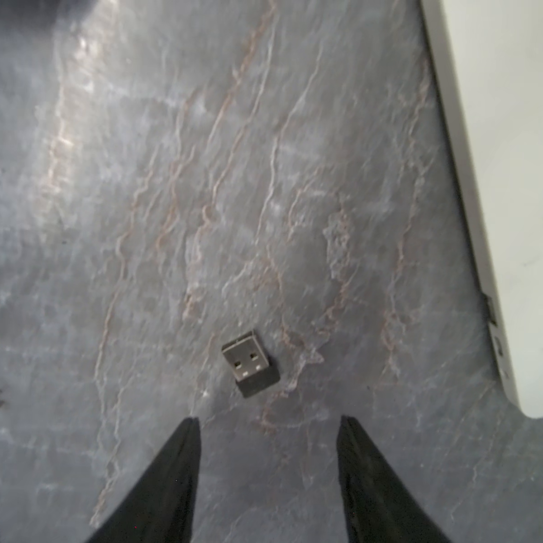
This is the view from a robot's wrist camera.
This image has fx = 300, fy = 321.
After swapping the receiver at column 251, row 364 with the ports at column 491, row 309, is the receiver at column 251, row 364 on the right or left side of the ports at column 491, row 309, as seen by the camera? right
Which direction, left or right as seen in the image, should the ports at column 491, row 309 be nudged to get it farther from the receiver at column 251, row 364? right
